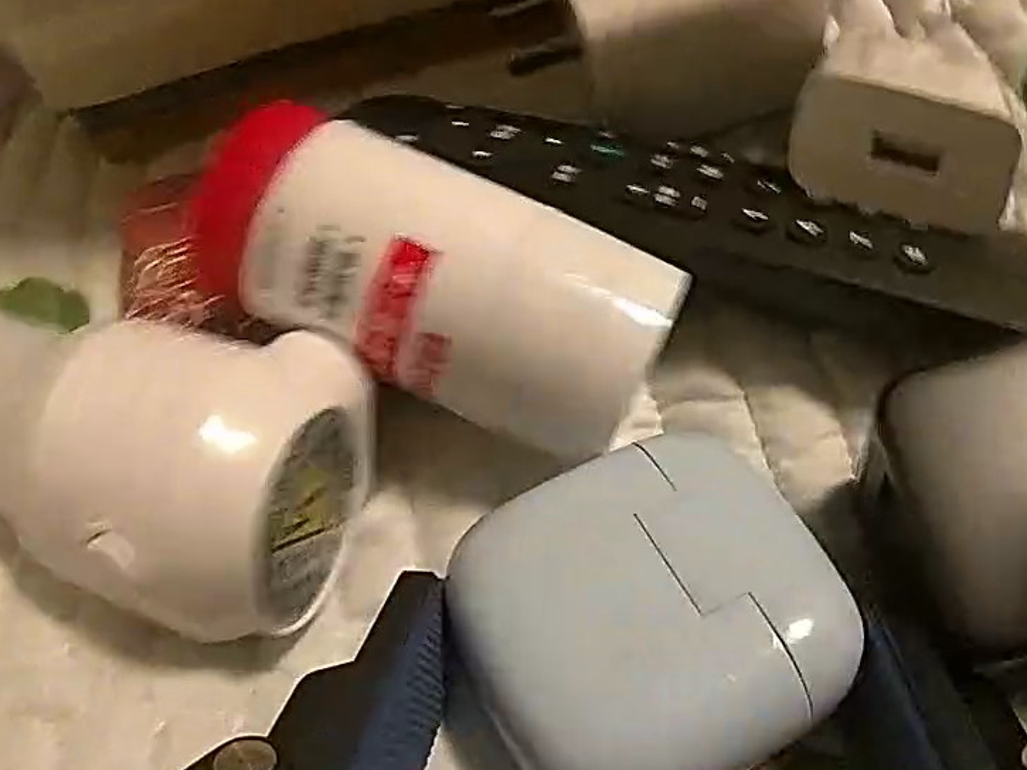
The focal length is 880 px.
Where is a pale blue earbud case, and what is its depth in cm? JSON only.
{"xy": [666, 623], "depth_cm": 10.3}
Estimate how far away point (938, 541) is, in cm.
10.5
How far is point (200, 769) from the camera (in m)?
0.07
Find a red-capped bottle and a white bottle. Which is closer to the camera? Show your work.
Red-capped bottle: at (432, 290), depth ≈ 12.4 cm
White bottle: at (142, 460), depth ≈ 9.8 cm
Comparison: 9.8 < 12.4
Closer: white bottle
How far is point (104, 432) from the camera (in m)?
0.10
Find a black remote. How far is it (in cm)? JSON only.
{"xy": [751, 234], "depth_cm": 14.7}
